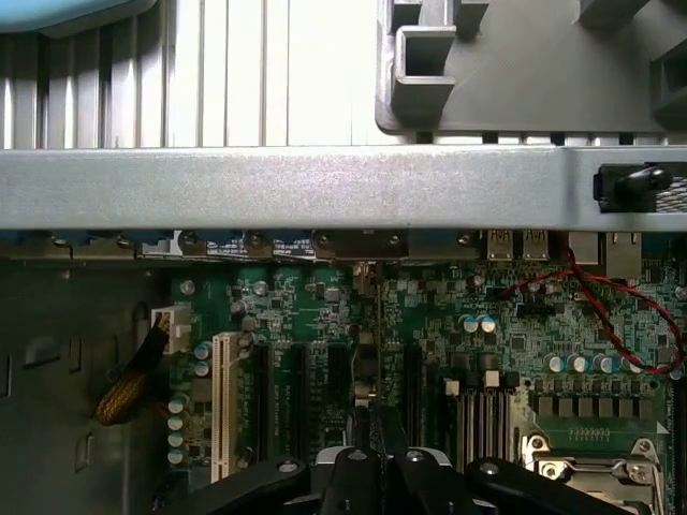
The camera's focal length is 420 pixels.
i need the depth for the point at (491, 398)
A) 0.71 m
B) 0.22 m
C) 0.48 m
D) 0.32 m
B
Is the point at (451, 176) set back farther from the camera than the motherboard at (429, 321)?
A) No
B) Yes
A
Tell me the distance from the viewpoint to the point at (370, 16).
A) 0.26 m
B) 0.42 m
A
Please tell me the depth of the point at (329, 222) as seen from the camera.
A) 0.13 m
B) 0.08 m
B
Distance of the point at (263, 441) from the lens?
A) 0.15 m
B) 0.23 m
B
